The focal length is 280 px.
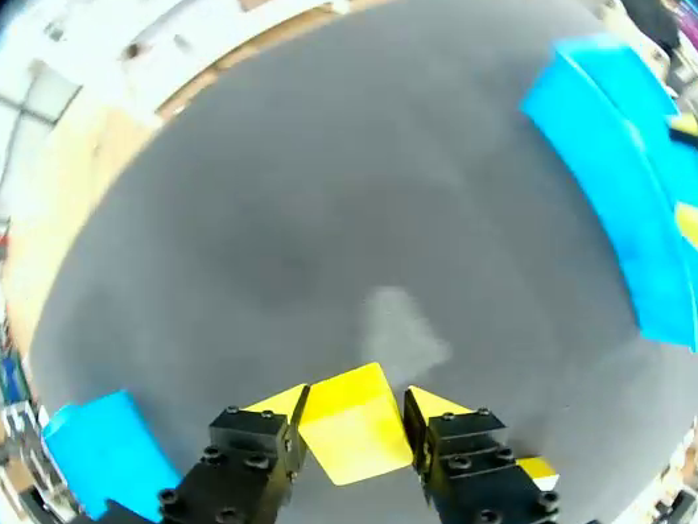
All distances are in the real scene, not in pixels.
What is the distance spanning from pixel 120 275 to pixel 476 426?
26.1 cm

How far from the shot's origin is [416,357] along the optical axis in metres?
0.156

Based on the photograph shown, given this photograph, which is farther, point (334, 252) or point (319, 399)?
point (334, 252)

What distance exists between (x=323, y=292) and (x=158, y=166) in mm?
175

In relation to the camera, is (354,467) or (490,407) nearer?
(354,467)

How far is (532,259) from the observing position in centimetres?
15.5

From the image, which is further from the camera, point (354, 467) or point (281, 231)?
point (281, 231)

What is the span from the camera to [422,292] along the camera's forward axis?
0.159m

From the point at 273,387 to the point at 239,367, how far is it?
0.087 ft

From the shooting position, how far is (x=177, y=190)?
178mm

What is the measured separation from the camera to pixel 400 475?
0.149m

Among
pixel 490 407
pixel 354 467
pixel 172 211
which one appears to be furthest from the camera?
pixel 172 211

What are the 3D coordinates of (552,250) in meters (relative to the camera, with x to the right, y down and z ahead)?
(0.139, -0.011, 0.154)

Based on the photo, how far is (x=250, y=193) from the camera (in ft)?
0.566

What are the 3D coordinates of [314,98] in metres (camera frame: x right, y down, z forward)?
(-0.025, -0.119, 0.176)

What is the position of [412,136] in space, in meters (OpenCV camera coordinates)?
(0.041, -0.084, 0.168)

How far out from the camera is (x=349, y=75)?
17.6 cm

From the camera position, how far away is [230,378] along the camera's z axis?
0.164 m

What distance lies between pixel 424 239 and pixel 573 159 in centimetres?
13.5

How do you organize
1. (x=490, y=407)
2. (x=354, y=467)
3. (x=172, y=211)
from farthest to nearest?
(x=172, y=211) → (x=490, y=407) → (x=354, y=467)

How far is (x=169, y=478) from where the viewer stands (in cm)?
15.0

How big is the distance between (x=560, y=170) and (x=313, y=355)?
8.74 inches

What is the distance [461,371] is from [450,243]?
0.080 meters
